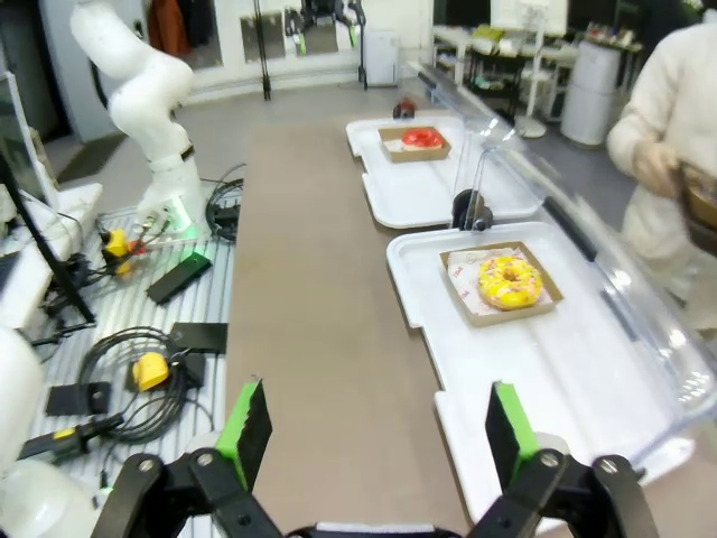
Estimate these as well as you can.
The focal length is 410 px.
Measure how far point (571, 219) and point (208, 82) are from each other. [cm] A rough figure will do.
=> About 411 cm.
What is the distance between point (24, 281) and point (438, 426), measured point to point? [cm] A rough figure will do.
=> Just about 96 cm.
How far away from the viewer does point (327, 437) sit? [cm] A rough figure will do.
=> Its depth is about 42 cm.
Point (208, 82) — depth? [cm] A rough figure will do.
=> I'd estimate 356 cm.
